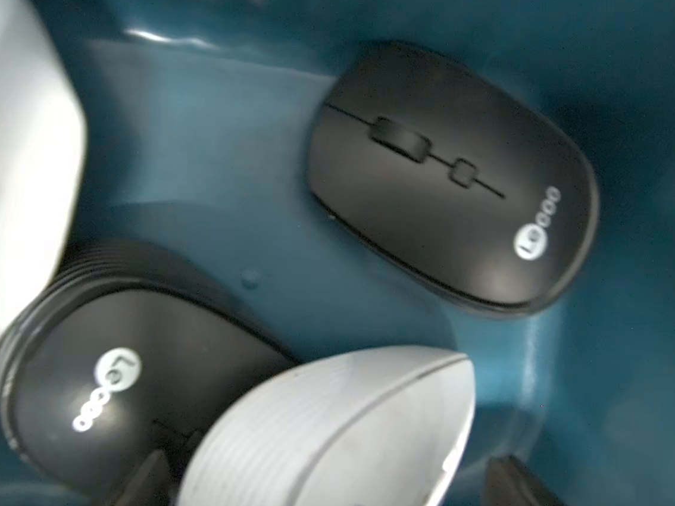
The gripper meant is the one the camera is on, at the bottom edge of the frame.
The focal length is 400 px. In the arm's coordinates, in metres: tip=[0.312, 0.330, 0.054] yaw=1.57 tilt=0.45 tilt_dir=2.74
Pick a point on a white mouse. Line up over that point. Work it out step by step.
White mouse: at (322, 469)
Where the gripper would land: (333, 476)
Offset right in the image ≈ -0.005 m
Offset up in the image ≈ 0.010 m
Image right, in the arm's axes = (cos(yaw), sin(yaw)) = (cos(1.57), sin(1.57)) = (0.001, 1.000)
Image up, in the arm's axes = (-sin(yaw), cos(yaw)) = (-1.000, 0.001)
Move = offset right * image right + offset up * image up = -0.005 * (0.001, 1.000) + 0.010 * (-1.000, 0.001) = (-0.010, -0.005) m
Goal = tip + move = (0.312, 0.330) + (-0.010, -0.005) = (0.302, 0.325) m
Length of the move = sqrt((-0.010)^2 + (-0.005)^2) = 0.011 m
Lined up before moving (within 0.02 m)? 0.011 < 0.02, so yes
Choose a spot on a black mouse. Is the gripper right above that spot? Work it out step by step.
Black mouse: at (450, 176)
Where the gripper would land: (333, 476)
Offset right in the image ≈ 0.034 m
Offset up in the image ≈ 0.068 m
Image right, in the arm's axes = (cos(yaw), sin(yaw)) = (cos(1.57), sin(1.57)) = (0.001, 1.000)
Image up, in the arm's axes = (-sin(yaw), cos(yaw)) = (-1.000, 0.001)
Move = offset right * image right + offset up * image up = 0.034 * (0.001, 1.000) + 0.068 * (-1.000, 0.001) = (-0.068, 0.034) m
Goal = tip + move = (0.312, 0.330) + (-0.068, 0.034) = (0.244, 0.364) m
Length of the move = sqrt((-0.068)^2 + 0.034^2) = 0.076 m
Lined up (within 0.02 m)? 0.076 >= 0.02, so no
